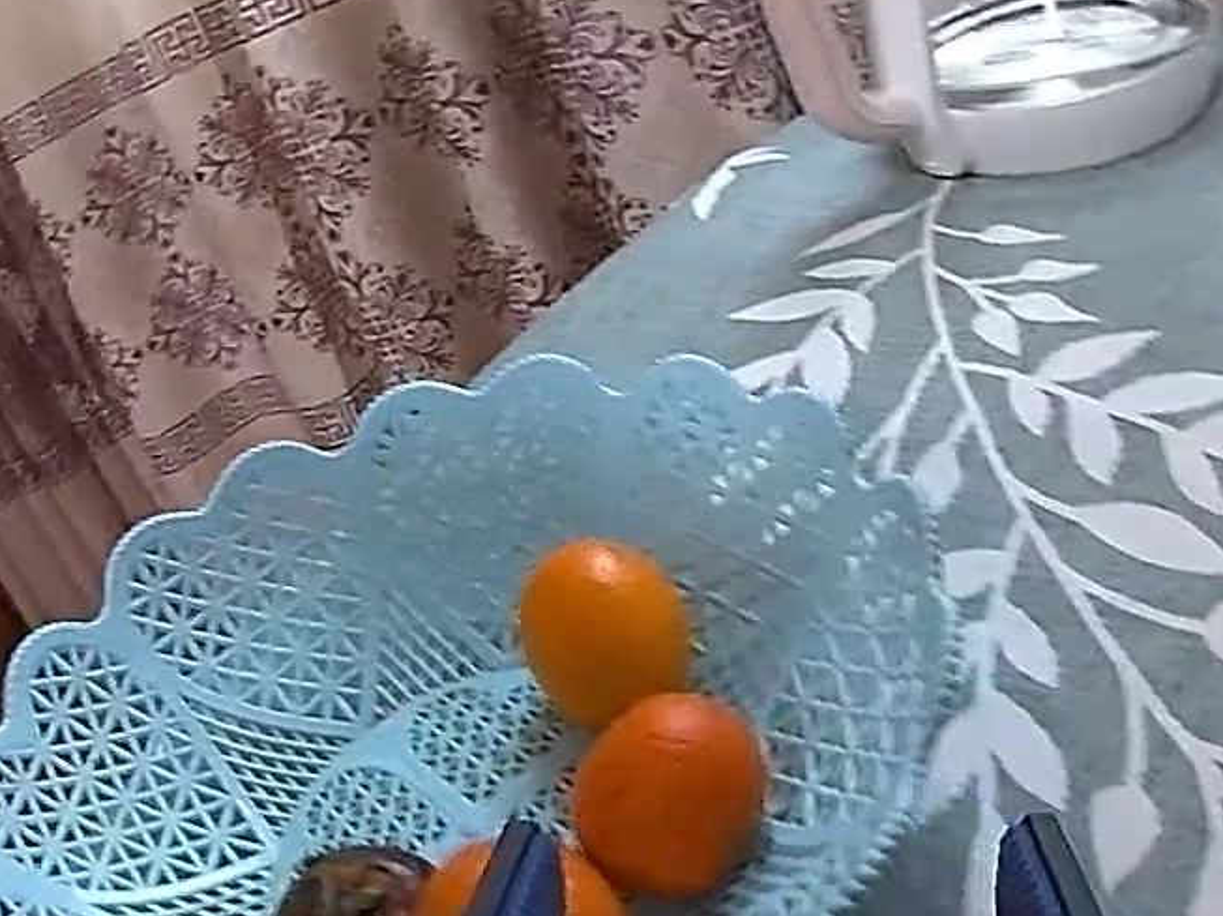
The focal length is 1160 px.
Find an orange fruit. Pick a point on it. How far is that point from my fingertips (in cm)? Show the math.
Where the fingertips would meet: pixel (792, 868), depth ≈ 12.9 cm
Orange fruit: pixel (671, 791), depth ≈ 20.1 cm
Forward = object depth - fingertip depth = 20.1 - 12.9 = 7.2 cm
Right of the fingertips ≈ -2.1 cm
Down from the fingertips ≈ 0.6 cm
Straight-line distance = sqrt(forward^2 + right^2 + down^2) = sqrt(7.2^2 + (-2.1)^2 + 0.6^2) = 7.5 cm
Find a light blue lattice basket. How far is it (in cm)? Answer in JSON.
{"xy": [296, 673], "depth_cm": 27.8}
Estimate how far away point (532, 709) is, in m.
0.269
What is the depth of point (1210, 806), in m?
0.201
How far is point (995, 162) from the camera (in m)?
0.443
